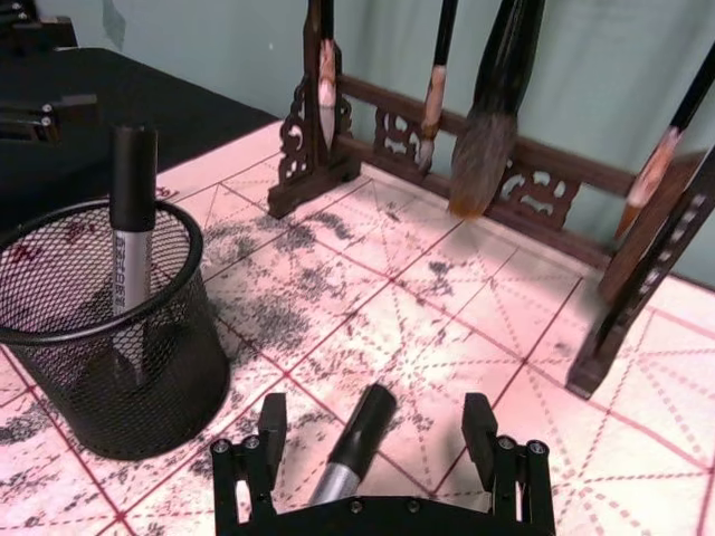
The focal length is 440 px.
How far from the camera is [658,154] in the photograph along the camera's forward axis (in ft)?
0.65

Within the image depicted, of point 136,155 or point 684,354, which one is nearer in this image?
point 136,155

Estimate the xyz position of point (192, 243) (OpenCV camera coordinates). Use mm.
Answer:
(-69, -10, 188)

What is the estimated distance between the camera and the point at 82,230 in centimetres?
21.6

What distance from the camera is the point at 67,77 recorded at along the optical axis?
0.59m

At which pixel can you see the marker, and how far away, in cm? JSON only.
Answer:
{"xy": [354, 439], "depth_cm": 20.8}

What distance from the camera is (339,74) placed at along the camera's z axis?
309mm

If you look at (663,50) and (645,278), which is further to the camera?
(663,50)

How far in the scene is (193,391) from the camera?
8.40 inches

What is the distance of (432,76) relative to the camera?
252mm

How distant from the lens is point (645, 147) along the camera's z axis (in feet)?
0.99

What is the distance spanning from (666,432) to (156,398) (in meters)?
0.26

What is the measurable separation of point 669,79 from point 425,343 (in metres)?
0.23

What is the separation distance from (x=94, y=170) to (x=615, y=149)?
446mm

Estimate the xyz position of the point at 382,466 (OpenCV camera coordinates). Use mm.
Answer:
(14, 98, 216)

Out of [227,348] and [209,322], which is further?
[227,348]

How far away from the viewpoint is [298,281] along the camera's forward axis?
0.31m

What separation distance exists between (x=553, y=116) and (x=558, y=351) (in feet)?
0.59

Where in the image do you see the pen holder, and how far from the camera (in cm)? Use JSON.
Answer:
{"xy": [113, 336], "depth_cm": 16.3}
